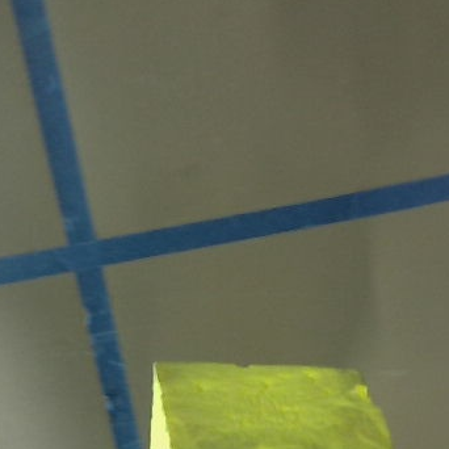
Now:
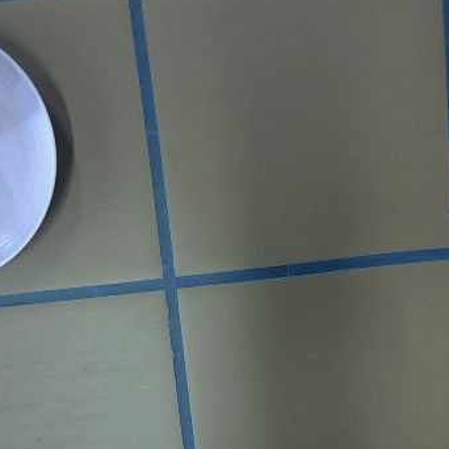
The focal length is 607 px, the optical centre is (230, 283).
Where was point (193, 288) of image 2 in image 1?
[142, 260]
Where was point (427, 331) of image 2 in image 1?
out of view
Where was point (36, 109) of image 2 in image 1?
out of view
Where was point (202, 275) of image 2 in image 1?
[161, 229]
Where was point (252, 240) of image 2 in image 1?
[272, 142]
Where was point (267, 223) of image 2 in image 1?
[305, 98]
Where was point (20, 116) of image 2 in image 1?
out of view
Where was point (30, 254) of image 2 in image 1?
out of view
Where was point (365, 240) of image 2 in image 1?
out of view
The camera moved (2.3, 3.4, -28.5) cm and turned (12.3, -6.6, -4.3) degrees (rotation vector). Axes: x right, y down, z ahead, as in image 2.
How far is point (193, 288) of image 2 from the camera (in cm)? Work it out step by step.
Match in image 1: (142, 260)
Lens distortion: small
With the camera's turn undone = (142, 260) rotated by (-12.3, 6.6, 4.3) degrees = (209, 387)
Parallax in y = 387 - 288 = 99 px
Pixels from centre = 387 - 283 = 104 px
Depth = (focal length * move down - pixels from centre * move ahead) / parallax = (607 * 3.4 - 104 * (-28.5)) / 99 = (2063.8 - (-2964)) / 99 = 5027.8 / 99 = 50.8 cm
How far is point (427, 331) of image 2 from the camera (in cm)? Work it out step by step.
Match in image 1: out of view, so can't triangulate
Depth: about 50.9 cm
